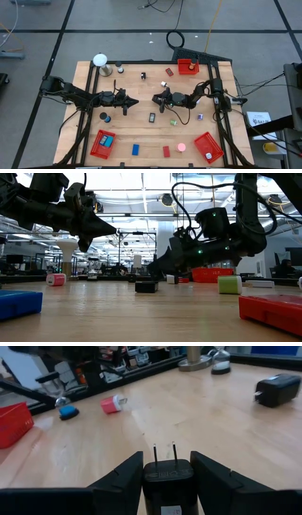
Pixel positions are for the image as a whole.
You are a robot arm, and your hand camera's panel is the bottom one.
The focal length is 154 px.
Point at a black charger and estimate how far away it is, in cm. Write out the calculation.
Position in the image: (169, 482)
Endpoints: (142, 481), (194, 478)
Size in the image = √((194 − 142)² + (481 − 478)²) = 52 px
Real size ≈ 2.9 cm
Depth = focal length × real size / size in the image = 154 × 2.9 / 52 = 8.6 cm
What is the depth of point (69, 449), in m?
0.242
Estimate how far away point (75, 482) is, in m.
0.178
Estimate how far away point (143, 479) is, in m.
0.087
